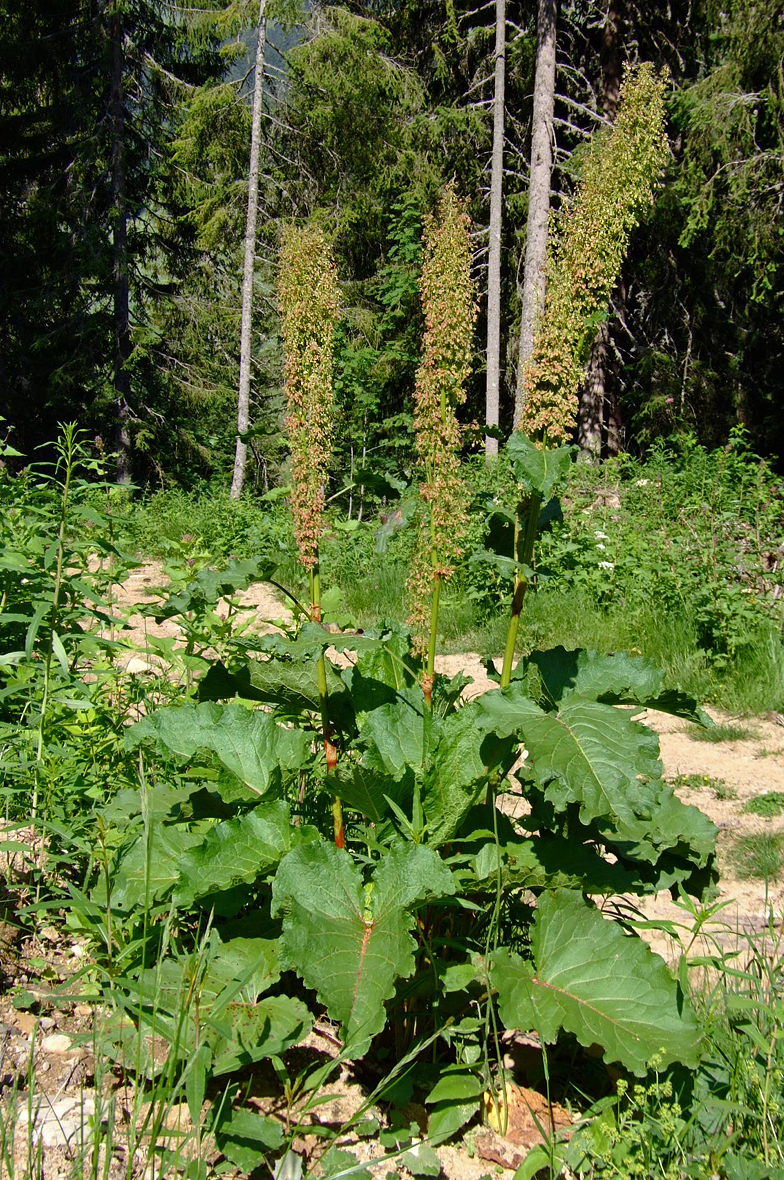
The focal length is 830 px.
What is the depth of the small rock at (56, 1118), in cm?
167.7
